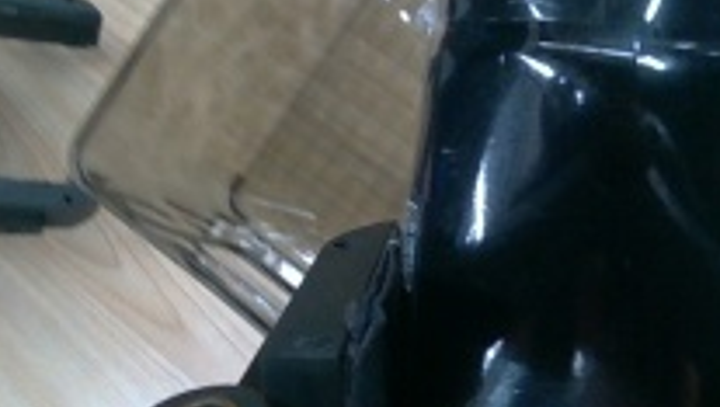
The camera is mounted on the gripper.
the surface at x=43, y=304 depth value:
332 mm.
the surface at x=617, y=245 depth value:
73 mm.
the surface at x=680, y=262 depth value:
72 mm.
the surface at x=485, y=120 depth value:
77 mm.
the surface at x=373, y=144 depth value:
280 mm.
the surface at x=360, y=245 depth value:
94 mm.
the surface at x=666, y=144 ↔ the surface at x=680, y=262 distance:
12 mm.
